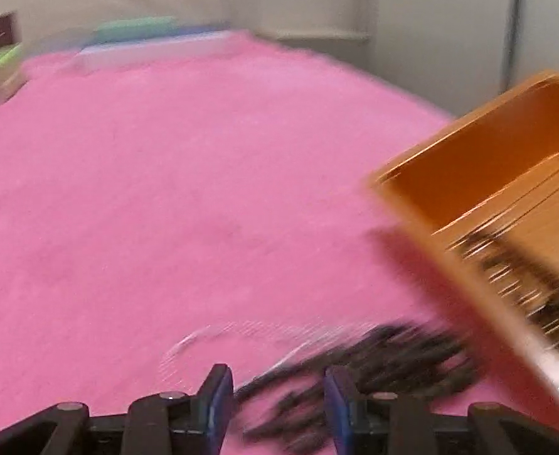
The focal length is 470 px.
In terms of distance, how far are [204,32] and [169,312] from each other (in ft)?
3.191

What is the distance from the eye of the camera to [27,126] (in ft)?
2.015

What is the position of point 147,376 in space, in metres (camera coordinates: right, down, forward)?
(-0.069, 0.076, 0.226)

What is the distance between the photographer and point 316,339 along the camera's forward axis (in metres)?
0.251

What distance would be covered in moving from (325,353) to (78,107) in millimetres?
622

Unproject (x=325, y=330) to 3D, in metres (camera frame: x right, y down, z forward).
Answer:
(0.026, 0.058, 0.257)

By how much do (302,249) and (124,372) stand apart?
153 mm

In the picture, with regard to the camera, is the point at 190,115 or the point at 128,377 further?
the point at 190,115

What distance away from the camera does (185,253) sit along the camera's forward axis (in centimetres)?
32.5

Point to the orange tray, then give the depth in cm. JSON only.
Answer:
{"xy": [500, 140], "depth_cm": 33.9}

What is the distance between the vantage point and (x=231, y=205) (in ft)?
1.269

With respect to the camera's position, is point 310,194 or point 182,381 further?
point 310,194

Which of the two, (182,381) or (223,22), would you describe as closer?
(182,381)

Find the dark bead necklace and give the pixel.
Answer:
(361, 377)

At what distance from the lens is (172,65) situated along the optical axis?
924 mm

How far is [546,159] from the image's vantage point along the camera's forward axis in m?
0.350

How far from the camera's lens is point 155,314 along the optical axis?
10.54 inches

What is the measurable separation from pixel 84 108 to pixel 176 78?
202 mm

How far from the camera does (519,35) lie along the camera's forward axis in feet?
4.166
